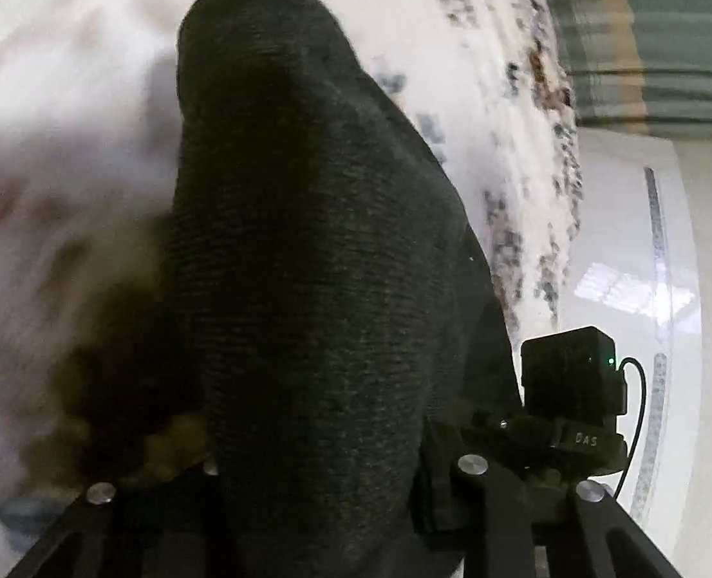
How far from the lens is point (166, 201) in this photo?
13.6cm

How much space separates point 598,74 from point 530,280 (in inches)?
51.67

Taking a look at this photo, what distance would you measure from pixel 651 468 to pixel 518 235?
32.31 inches

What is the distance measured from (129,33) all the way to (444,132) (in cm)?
27.8

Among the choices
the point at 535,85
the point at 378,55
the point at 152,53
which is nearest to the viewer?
the point at 152,53

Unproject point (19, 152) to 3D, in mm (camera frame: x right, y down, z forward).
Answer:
(-106, -43, 85)

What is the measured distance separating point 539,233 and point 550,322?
0.691 feet

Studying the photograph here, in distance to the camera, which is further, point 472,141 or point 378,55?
point 472,141

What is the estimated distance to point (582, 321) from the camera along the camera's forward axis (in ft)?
3.406

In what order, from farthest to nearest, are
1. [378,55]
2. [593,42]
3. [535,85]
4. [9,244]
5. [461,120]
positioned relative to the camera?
[593,42]
[535,85]
[461,120]
[378,55]
[9,244]

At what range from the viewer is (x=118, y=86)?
11.1 cm

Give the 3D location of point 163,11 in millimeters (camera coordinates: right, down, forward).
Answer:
(-78, -114, 118)

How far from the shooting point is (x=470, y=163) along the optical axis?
0.377 metres

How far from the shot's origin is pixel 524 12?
1.925ft

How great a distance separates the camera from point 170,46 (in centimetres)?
12.5

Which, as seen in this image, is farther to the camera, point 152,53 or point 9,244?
point 152,53

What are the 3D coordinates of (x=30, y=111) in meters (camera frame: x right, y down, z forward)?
(-0.105, -0.058, 0.086)

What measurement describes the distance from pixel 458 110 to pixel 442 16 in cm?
10.7

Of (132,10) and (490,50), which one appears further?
(490,50)

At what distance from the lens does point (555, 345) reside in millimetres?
255

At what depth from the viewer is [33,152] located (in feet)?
0.293

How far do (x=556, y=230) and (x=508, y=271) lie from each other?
34.7 cm

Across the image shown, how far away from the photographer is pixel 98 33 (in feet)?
0.321
